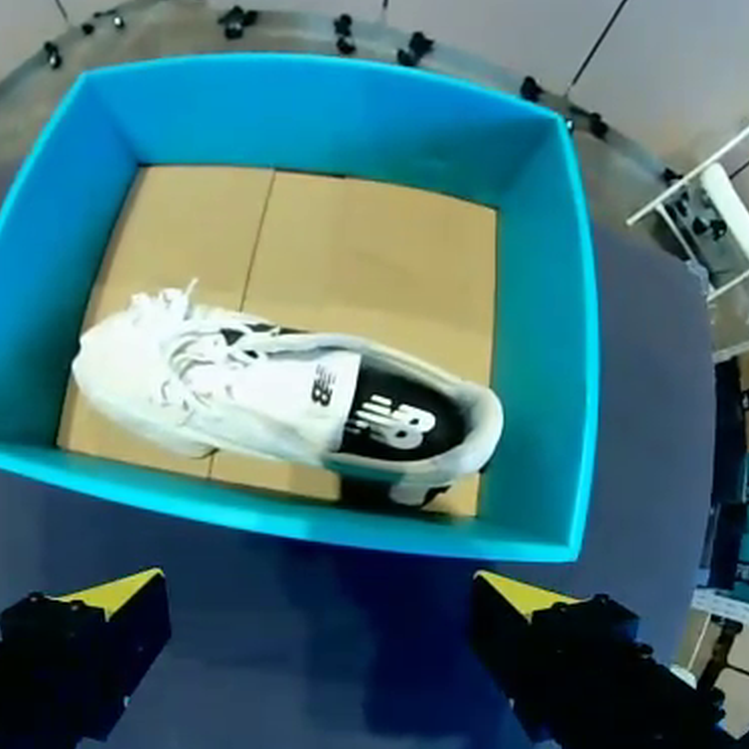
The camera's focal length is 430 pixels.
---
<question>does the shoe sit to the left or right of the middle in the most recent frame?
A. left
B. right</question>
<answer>A.</answer>
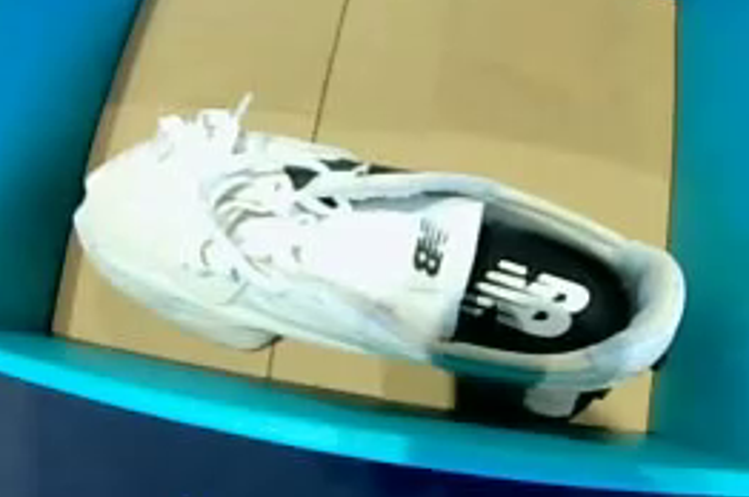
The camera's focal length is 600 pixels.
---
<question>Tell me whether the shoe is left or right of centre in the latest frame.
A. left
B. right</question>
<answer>A.</answer>
